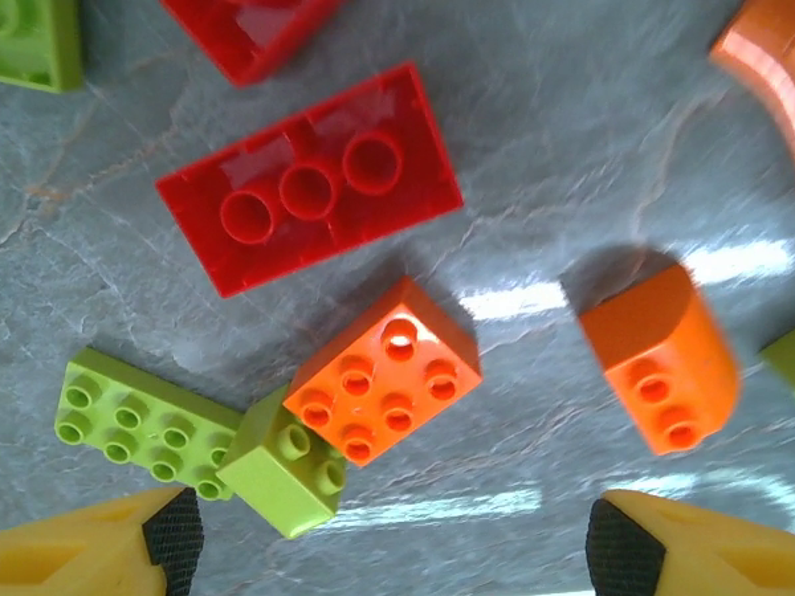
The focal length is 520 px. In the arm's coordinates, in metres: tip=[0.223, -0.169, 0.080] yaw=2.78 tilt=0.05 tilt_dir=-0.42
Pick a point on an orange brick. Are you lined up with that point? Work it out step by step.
Orange brick: pixel (384, 374)
Going straight down, the gripper lands at: (403, 369)
Offset right in the image ≈ -0.005 m
Offset up in the image ≈ -0.003 m
Image right, in the arm's axes = (cos(yaw), sin(yaw)) = (cos(2.78), sin(2.78)) = (-0.935, 0.354)
Image up, in the arm's axes = (-sin(yaw), cos(yaw)) = (-0.354, -0.935)
Move = offset right * image right + offset up * image up = -0.005 * (-0.935, 0.354) + (-0.003) * (-0.354, -0.935) = (0.006, 0.001) m
Goal = tip + move = (0.223, -0.169) + (0.006, 0.001) = (0.229, -0.168) m
Length of the move = sqrt(0.006^2 + 0.001^2) = 0.006 m
Lined up (within 0.02 m)? 0.006 < 0.02, so yes
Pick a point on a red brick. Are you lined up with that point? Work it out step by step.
Red brick: pixel (308, 179)
Going straight down, the gripper lands at: (403, 369)
Offset right in the image ≈ -0.022 m
Offset up in the image ≈ 0.049 m
Image right, in the arm's axes = (cos(yaw), sin(yaw)) = (cos(2.78), sin(2.78)) = (-0.935, 0.354)
Image up, in the arm's axes = (-sin(yaw), cos(yaw)) = (-0.354, -0.935)
Move = offset right * image right + offset up * image up = -0.022 * (-0.935, 0.354) + 0.049 * (-0.354, -0.935) = (0.003, -0.054) m
Goal = tip + move = (0.223, -0.169) + (0.003, -0.054) = (0.226, -0.223) m
Length of the move = sqrt(0.003^2 + (-0.054)^2) = 0.054 m
Lined up (within 0.02 m)? 0.054 >= 0.02, so no
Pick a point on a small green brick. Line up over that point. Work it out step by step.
Small green brick: pixel (284, 464)
Going straight down, the gripper lands at: (403, 369)
Offset right in the image ≈ -0.033 m
Offset up in the image ≈ -0.026 m
Image right, in the arm's axes = (cos(yaw), sin(yaw)) = (cos(2.78), sin(2.78)) = (-0.935, 0.354)
Image up, in the arm's axes = (-sin(yaw), cos(yaw)) = (-0.354, -0.935)
Move = offset right * image right + offset up * image up = -0.033 * (-0.935, 0.354) + (-0.026) * (-0.354, -0.935) = (0.040, 0.013) m
Goal = tip + move = (0.223, -0.169) + (0.040, 0.013) = (0.263, -0.156) m
Length of the move = sqrt(0.040^2 + 0.013^2) = 0.042 m
Lined up already (within 0.02 m)? 0.042 >= 0.02, so no
